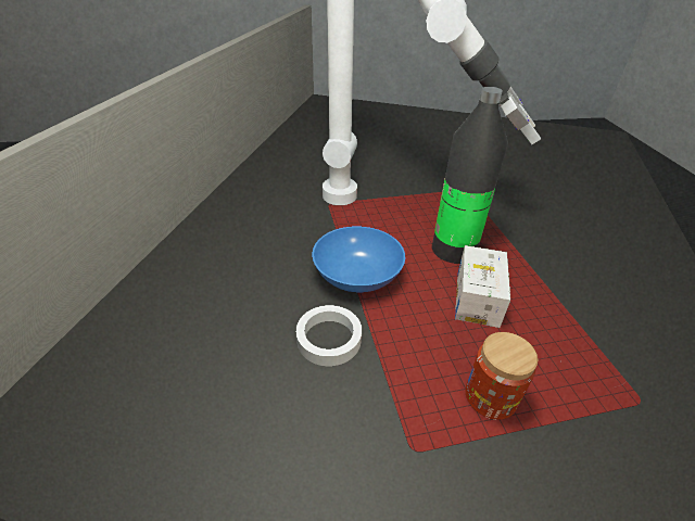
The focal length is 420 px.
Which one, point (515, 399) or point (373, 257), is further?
point (373, 257)

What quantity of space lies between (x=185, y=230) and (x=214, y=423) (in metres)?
0.452

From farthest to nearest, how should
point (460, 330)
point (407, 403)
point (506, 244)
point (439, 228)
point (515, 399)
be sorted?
point (506, 244) > point (439, 228) > point (460, 330) > point (407, 403) > point (515, 399)

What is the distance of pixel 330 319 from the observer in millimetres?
684

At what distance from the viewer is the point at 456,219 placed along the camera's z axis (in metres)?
0.743

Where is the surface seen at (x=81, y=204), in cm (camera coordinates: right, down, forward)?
(-40.4, -8.5, 63.6)

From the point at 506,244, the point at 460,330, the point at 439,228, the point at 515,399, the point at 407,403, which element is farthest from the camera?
the point at 506,244

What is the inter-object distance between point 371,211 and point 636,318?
533 millimetres

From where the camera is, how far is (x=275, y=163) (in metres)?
1.100

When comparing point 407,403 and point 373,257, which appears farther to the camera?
point 373,257

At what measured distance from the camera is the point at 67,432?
0.534 meters

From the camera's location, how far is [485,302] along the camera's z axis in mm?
653

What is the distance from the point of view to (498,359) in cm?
50.6

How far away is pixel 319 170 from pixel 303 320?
1.739 ft

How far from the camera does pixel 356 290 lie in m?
0.692

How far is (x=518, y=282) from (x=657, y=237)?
375mm

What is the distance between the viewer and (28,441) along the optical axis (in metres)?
0.524

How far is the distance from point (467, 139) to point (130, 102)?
55.2 centimetres

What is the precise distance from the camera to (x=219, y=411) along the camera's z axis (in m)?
0.560

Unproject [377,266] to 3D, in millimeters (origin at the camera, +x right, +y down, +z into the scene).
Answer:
(56, 11, 783)

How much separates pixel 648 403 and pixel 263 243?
68.4 cm

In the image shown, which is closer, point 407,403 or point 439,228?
point 407,403

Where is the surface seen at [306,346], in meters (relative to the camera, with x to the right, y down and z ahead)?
(-0.060, 0.127, 0.616)
